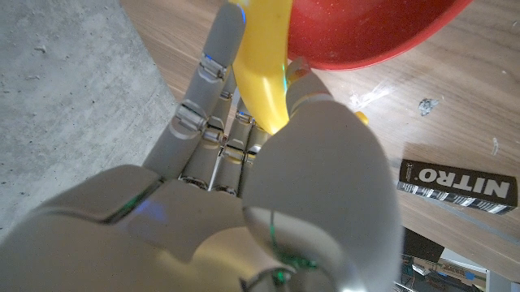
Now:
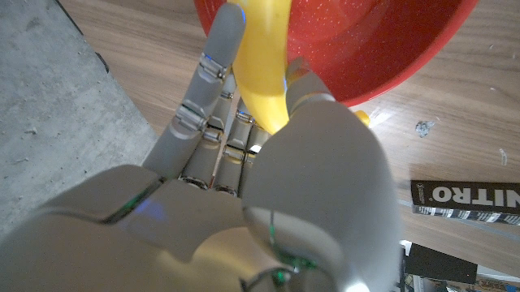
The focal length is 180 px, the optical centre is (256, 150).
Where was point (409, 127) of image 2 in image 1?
[413, 104]
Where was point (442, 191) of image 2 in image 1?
[429, 172]
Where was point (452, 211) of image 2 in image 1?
[432, 191]
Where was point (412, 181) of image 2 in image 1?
[403, 160]
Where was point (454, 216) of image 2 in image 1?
[433, 196]
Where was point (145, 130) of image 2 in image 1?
[152, 71]
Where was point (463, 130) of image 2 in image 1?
[464, 113]
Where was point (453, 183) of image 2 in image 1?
[441, 167]
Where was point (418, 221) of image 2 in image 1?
[400, 200]
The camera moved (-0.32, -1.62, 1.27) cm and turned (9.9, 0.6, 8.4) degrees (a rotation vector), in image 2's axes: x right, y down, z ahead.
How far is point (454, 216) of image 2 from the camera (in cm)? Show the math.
Same point in image 1: (433, 196)
Lens distortion: small, but non-square pixels can throw off triangulation
Depth ≈ 28.5 cm
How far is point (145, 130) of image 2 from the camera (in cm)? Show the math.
Same point in image 1: (152, 71)
Lens distortion: small, but non-square pixels can throw off triangulation
Depth ≈ 46.3 cm
